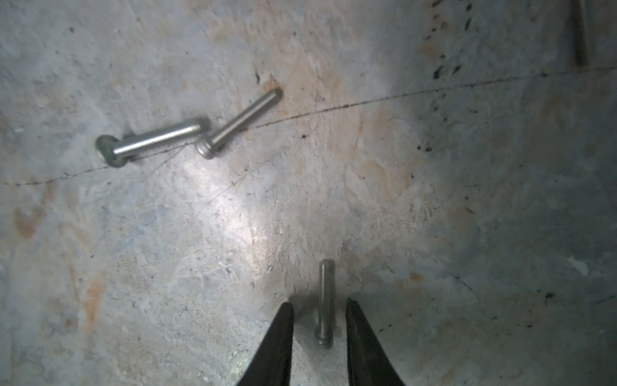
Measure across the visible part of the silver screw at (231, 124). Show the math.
Actual size: about 3.7 cm
Endpoints: (199, 153), (272, 89)
Size in pixels = sqrt((272 - 199)^2 + (153 - 89)^2) = 97 px
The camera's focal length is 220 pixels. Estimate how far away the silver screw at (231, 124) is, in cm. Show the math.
Depth = focal length * actual size / size in pixels = 220 * 3.7 / 97 = 8.4 cm
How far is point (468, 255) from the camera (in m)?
0.09
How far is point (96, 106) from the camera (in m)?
0.09
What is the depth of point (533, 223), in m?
0.09
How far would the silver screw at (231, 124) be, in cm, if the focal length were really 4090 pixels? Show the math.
Depth = focal length * actual size / size in pixels = 4090 * 3.7 / 97 = 156.0 cm
